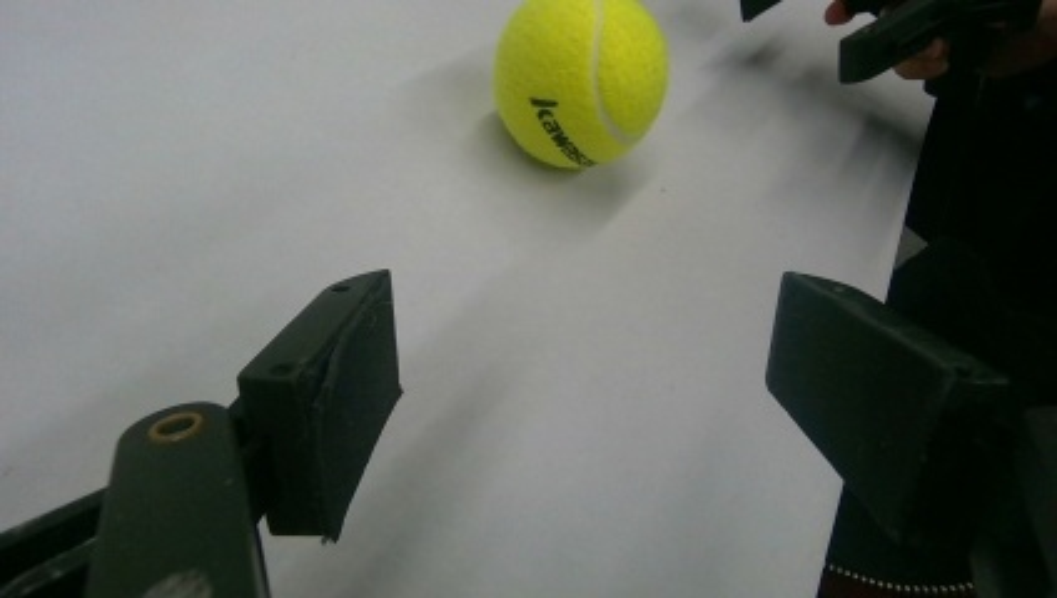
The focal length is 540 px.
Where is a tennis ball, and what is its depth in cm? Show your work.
Pixel: (582, 56)
Edge pixels: (494, 84), (664, 84)
Span in the image = 664 − 494 = 170 px
Real span ≈ 6.1 cm
Distance = focal length × real span ÷ span in the image = 540 × 6.1 ÷ 170 = 19.4 cm
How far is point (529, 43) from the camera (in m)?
0.18
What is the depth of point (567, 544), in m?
0.15
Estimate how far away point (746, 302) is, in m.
0.22
